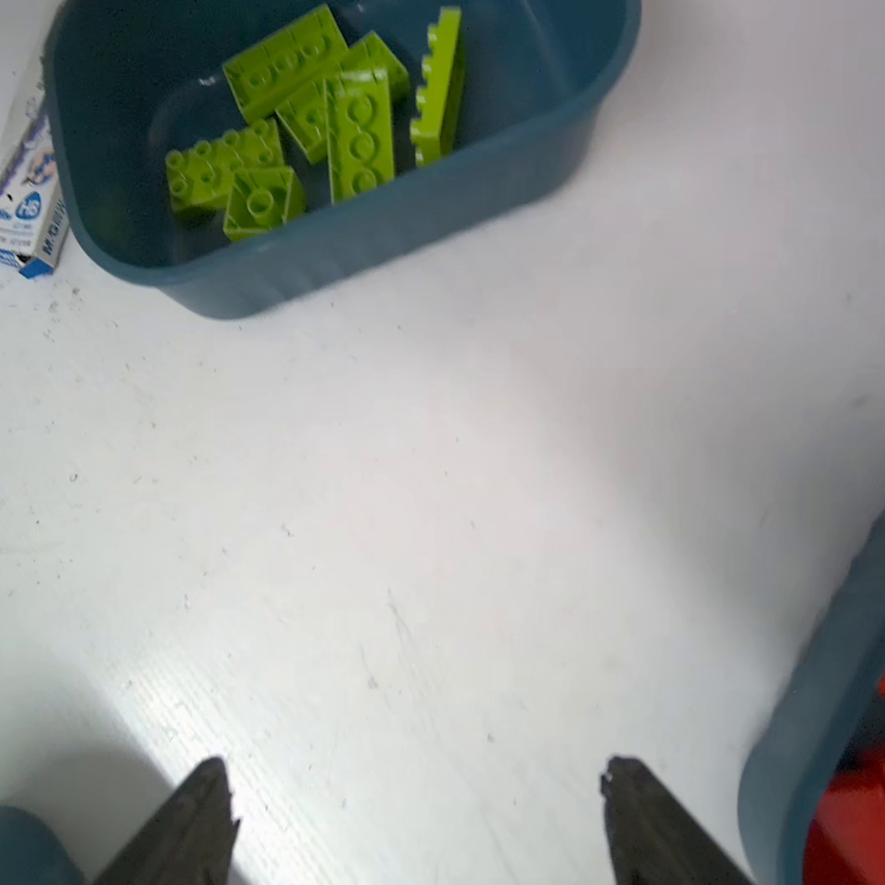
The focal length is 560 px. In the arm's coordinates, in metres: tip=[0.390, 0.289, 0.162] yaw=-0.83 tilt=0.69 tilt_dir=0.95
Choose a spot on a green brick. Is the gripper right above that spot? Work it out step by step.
Green brick: pixel (297, 54)
Spot straight below the gripper: (465, 665)
Gap right in the image ≈ -0.079 m
Gap up in the image ≈ 0.289 m
Image right, in the arm's axes = (cos(yaw), sin(yaw)) = (cos(-0.83), sin(-0.83)) = (0.675, -0.738)
Image up, in the arm's axes = (-sin(yaw), cos(yaw)) = (0.738, 0.675)
Move = gap right · image right + gap up · image up = -0.079 · (0.675, -0.738) + 0.289 · (0.738, 0.675) = (0.160, 0.253) m
Target = tip + move = (0.390, 0.289) + (0.160, 0.253) = (0.550, 0.542) m
Length of the move = √(0.160² + 0.253²) = 0.299 m
Lined up (within 0.02 m)? 0.299 ≥ 0.02, so no
